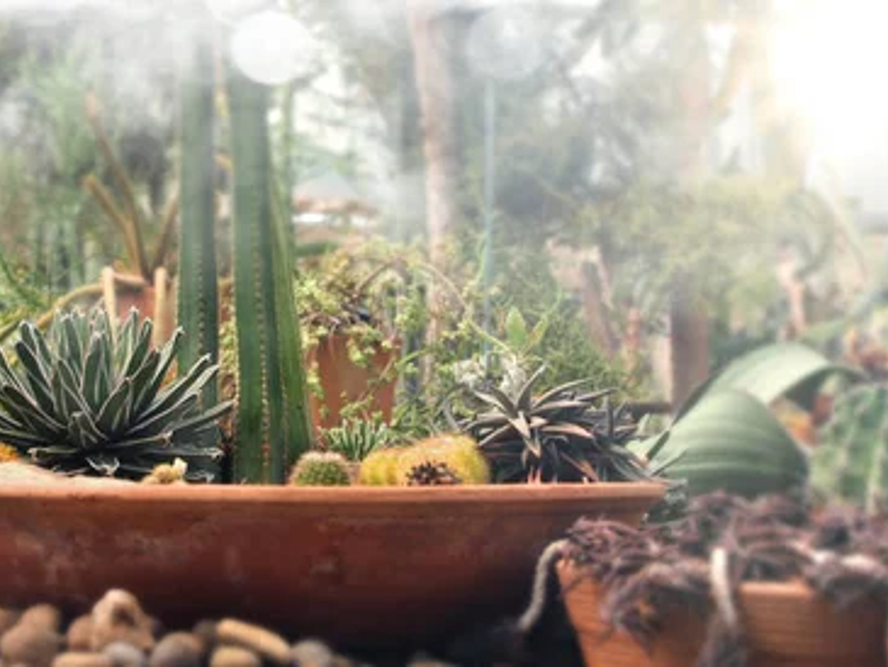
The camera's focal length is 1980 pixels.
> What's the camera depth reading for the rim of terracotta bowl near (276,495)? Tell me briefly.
The rim of terracotta bowl near (276,495) sits 116 cm from the camera.
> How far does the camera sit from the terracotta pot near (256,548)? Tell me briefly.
The camera is separated from the terracotta pot near (256,548) by 118 cm.
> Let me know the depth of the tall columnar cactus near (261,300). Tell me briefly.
From the viewpoint of this photo, the tall columnar cactus near (261,300) is 137 cm away.
